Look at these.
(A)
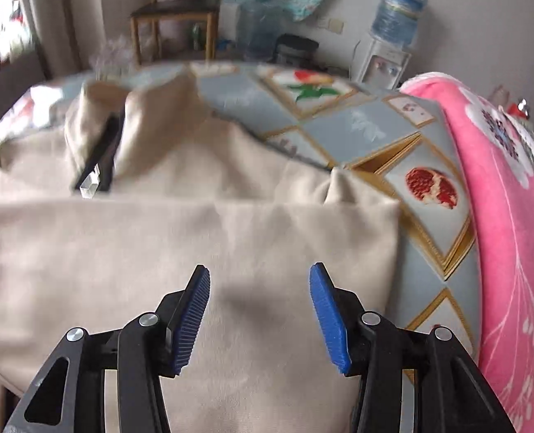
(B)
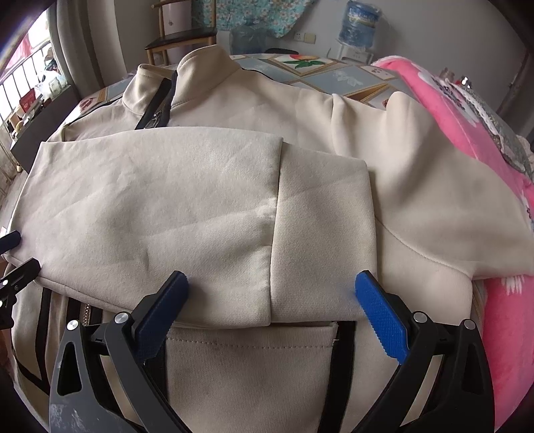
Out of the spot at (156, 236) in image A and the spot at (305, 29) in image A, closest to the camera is the spot at (156, 236) in image A.
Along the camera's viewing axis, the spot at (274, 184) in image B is 0.133 meters out.
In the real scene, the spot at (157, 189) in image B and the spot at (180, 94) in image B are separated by 0.133 meters, point to point.
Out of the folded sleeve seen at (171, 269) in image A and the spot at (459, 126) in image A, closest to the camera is the folded sleeve seen at (171, 269) in image A.
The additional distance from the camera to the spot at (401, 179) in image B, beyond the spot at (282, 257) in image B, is 0.032 meters.
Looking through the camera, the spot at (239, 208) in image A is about 0.168 meters away.
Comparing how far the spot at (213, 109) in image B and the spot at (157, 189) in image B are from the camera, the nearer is the spot at (157, 189) in image B.
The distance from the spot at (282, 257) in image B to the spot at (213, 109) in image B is 0.176 meters.
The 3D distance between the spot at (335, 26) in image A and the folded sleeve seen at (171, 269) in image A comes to 1.679 meters.
